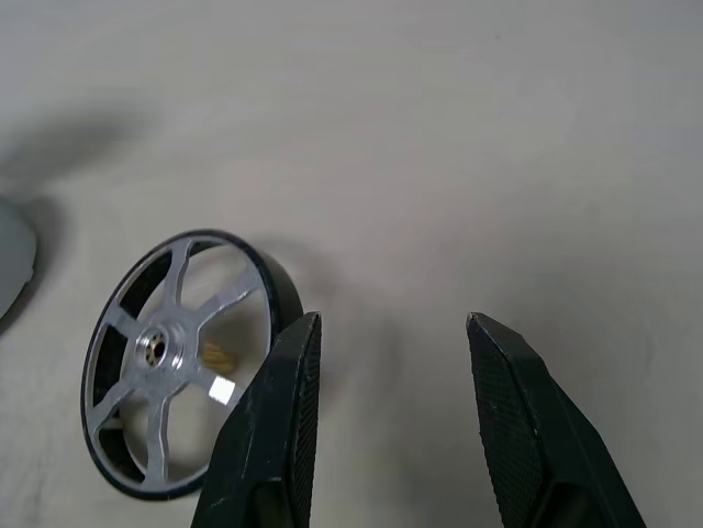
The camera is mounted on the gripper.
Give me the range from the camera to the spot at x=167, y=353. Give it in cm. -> 12 cm
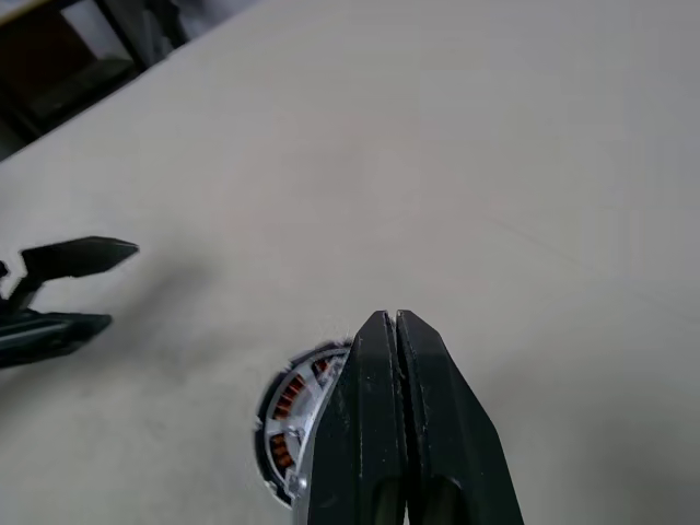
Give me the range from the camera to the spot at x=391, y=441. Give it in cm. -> 6 cm
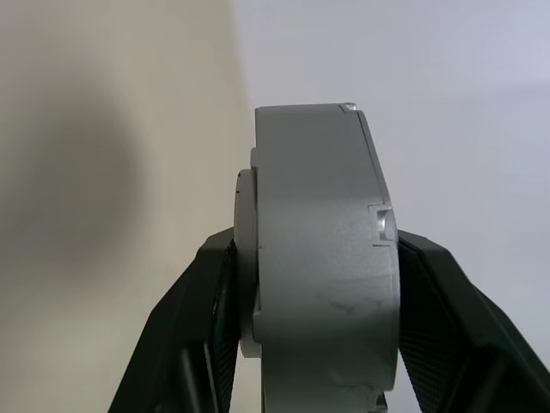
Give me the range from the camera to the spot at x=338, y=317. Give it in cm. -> 7 cm
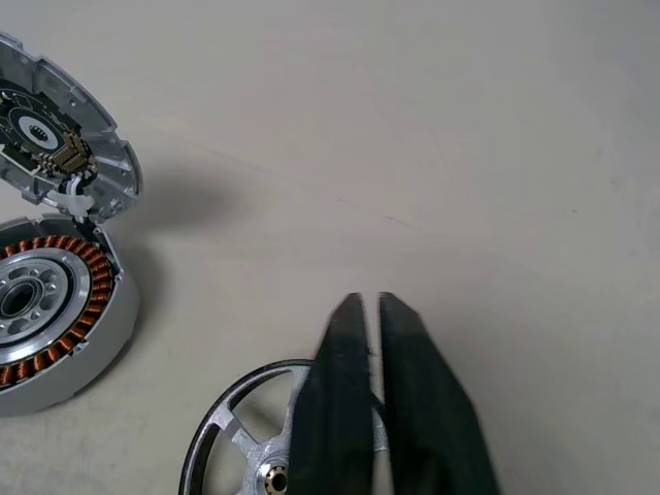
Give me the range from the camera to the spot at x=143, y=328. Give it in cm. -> 19 cm
